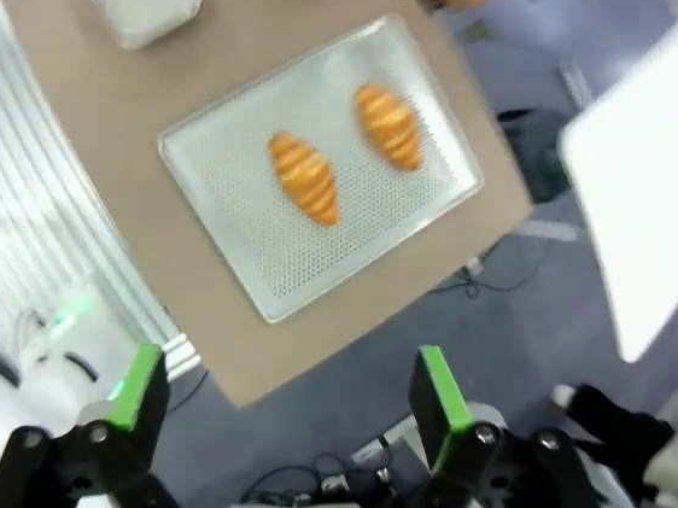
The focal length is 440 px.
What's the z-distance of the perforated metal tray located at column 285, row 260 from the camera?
Approx. 61.7 cm

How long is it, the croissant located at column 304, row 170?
Approx. 13.0 cm

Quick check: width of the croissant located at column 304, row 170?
Approx. 7.1 cm

